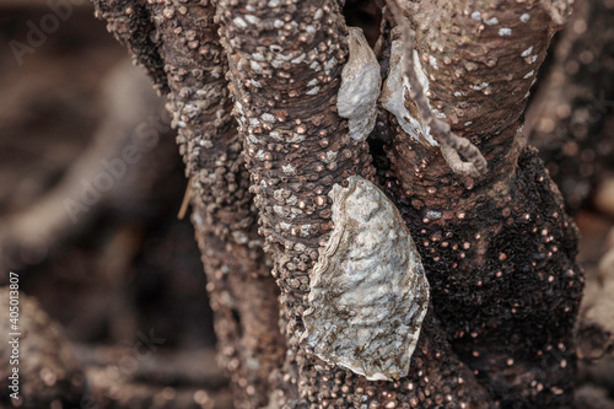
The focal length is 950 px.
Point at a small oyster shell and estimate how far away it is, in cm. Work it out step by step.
Pixel: (367, 286)
Opposite edges: (362, 178), (367, 377)
Size in the image = sqrt((367 - 362)**2 + (377 - 178)**2) = 199 px
Real size ~ 5.6 cm
Distance = focal length * real size / size in the image = 950 * 5.6 / 199 = 26.7 cm
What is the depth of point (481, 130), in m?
0.262
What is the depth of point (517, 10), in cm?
23.8
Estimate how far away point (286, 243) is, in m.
0.275
